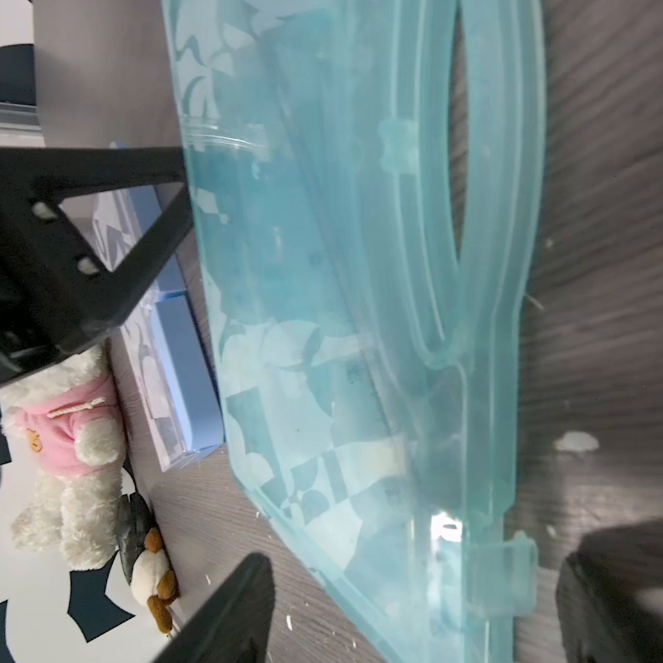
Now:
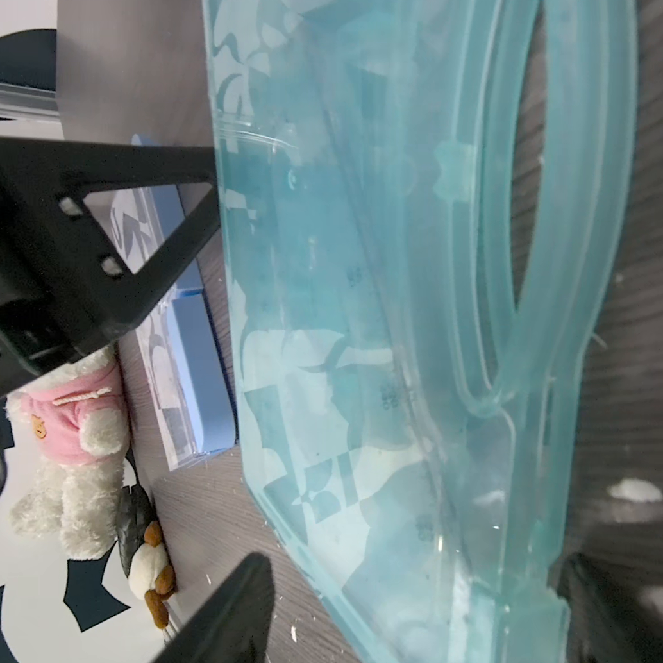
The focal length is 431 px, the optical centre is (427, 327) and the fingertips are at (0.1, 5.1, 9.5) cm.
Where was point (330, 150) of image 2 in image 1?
[286, 140]
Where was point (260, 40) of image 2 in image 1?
[221, 41]
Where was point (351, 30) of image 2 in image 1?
[299, 25]
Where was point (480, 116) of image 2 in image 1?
[417, 94]
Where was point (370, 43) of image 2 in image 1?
[317, 36]
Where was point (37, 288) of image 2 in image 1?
[15, 289]
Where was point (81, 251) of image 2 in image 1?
[57, 253]
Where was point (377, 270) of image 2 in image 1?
[335, 252]
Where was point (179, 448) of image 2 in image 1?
[169, 448]
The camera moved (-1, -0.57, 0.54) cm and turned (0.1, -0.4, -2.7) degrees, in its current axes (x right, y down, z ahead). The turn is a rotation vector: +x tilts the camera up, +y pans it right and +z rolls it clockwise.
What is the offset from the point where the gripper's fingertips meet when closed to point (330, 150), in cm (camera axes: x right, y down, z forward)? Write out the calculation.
Match in image 1: (286, 140)
Lens distortion: small
Corrected for the turn = (286, 140) rotated by (-0.1, 0.4, 2.7) degrees = (298, 135)
Shift in x = 298 − 330 = -32 px
Pixels from centre = 298 − 427 = -129 px
Depth = (focal length × move right − pixels from centre × move ahead) ÷ shift = (431 × (-1) − (-129) × 0.54) ÷ (-32) = (-431 − (-69.66)) ÷ (-32) = -361.34 ÷ (-32) = 11.3 cm
Right of the camera ≈ -2.5 cm
Down from the camera ≈ -4.3 cm
From the fingertips = (right, down, depth) − fingertips = (-2.5, -4.3, 11.3) − (0.1, 5.1, 9.5) = (-2.6, -9.4, 1.8) cm
Is that point where the fingertips would close? no
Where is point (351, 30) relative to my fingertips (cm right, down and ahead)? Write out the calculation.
Match in image 1: (299, 25)
Lens distortion: small
Corrected for the turn = (299, 25) rotated by (-0.1, 0.4, 2.7) degrees = (317, 21)
Shift in x = 317 − 351 = -34 px
Pixels from centre = 317 − 427 = -110 px
Depth = (focal length × move right − pixels from centre × move ahead) ÷ shift = (431 × (-1) − (-110) × 0.54) ÷ (-34) = (-431 − (-59.4)) ÷ (-34) = -371.6 ÷ (-34) = 10.9 cm
Right of the camera ≈ -1.9 cm
Down from the camera ≈ -7.0 cm
From the fingertips = (right, down, depth) − fingertips = (-1.9, -7.0, 10.9) − (0.1, 5.1, 9.5) = (-2.0, -12.1, 1.4) cm
Is that point where the fingertips would close? no
